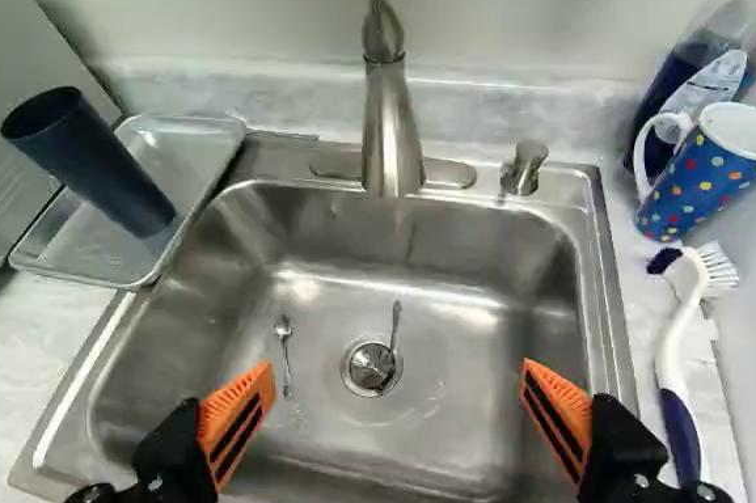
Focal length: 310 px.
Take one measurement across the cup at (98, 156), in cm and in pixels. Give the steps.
True size ≈ 7.8 cm
Endpoints: (72, 189), (115, 136)
Apparent size = √((115 - 72)² + (189 - 136)²) = 68 px
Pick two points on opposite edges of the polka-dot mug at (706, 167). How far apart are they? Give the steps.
True size ≈ 10.9 cm
Endpoints: (670, 113), (729, 201)
Apparent size = √((729 - 670)² + (201 - 113)²) = 106 px
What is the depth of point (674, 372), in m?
0.297
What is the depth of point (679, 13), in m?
0.336
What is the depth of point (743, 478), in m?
0.270
